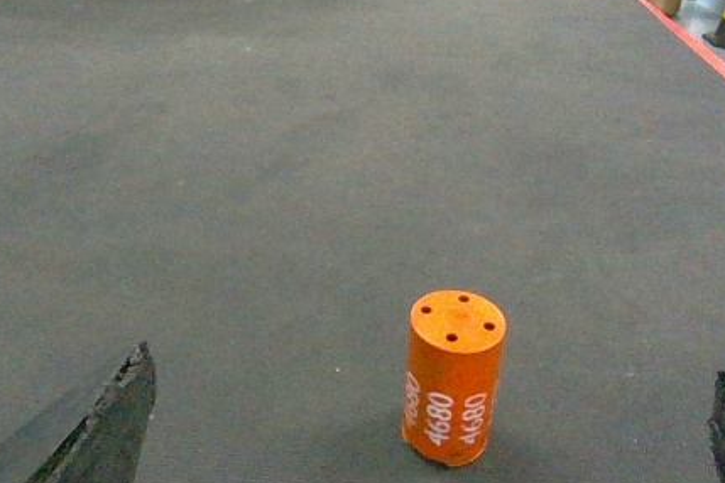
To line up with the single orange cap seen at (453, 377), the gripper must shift right.
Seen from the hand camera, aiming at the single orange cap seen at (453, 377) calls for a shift down.
